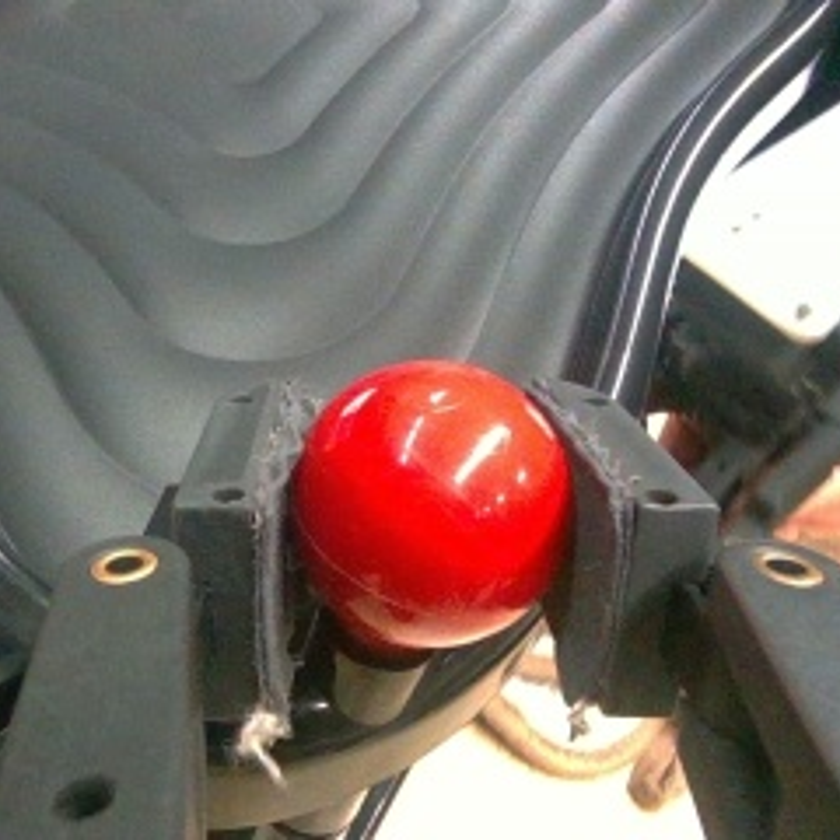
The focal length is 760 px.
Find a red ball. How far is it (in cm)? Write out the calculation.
Pixel: (428, 474)
Edge pixels: (298, 548), (563, 459)
Size in pixels = √((563 - 298)² + (548 - 459)²) = 280 px
Physical size ≈ 3.2 cm
Distance = focal length × physical size / size in pixels = 760 × 3.2 / 280 = 8.7 cm
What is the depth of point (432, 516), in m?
0.079
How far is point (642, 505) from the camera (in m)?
0.074
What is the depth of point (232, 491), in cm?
7.8
